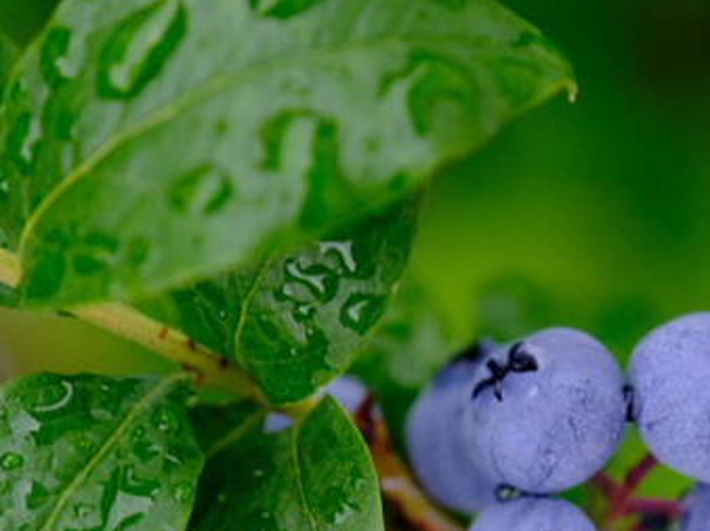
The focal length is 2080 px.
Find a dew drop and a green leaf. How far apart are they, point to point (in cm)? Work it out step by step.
Dew drop: at (139, 49), depth ~ 12.7 cm
Green leaf: at (301, 305), depth ~ 14.0 cm
Offset in the image plane ~ 1.7 cm
Depth offset = 14.0 - 12.7 = 1.3 cm
Straight-line distance = sqrt(offset in the image plane**2 + depth offset**2) = sqrt(1.7**2 + 1.3**2) = 2.1 cm
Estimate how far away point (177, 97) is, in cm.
12.5
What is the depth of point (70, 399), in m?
0.14
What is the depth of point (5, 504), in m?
0.14
